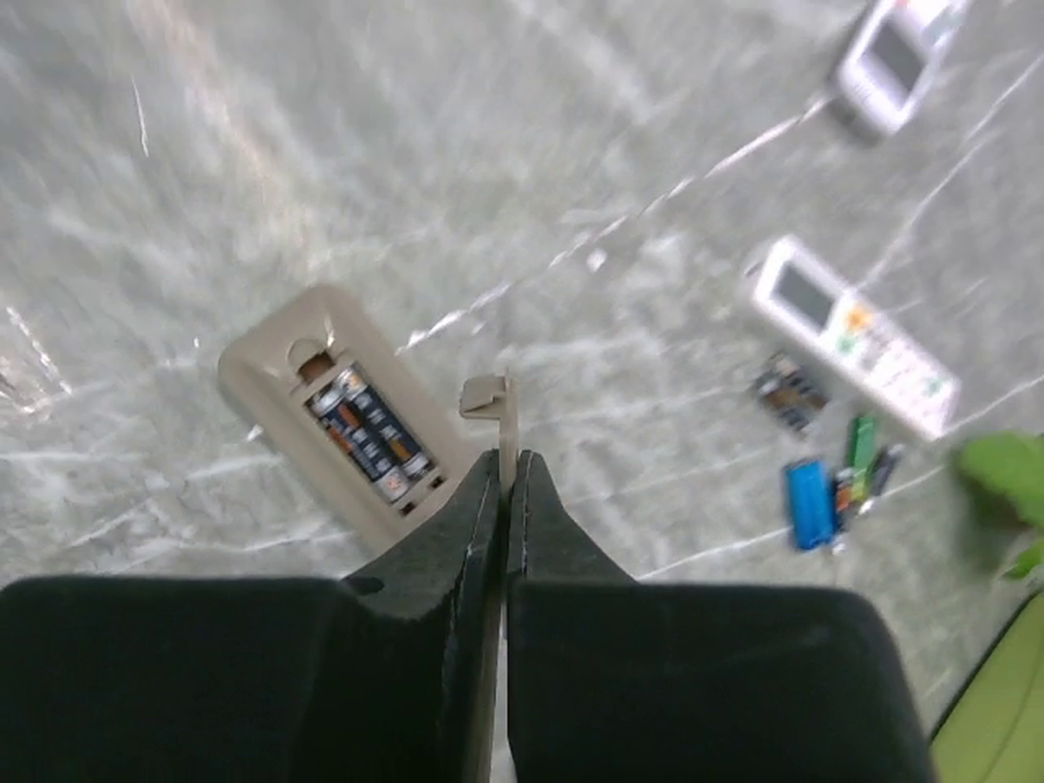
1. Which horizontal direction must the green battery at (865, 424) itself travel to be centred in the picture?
left
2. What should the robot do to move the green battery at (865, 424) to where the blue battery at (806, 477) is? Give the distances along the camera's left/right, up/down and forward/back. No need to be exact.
4 centimeters left, then 2 centimeters down, then 2 centimeters back
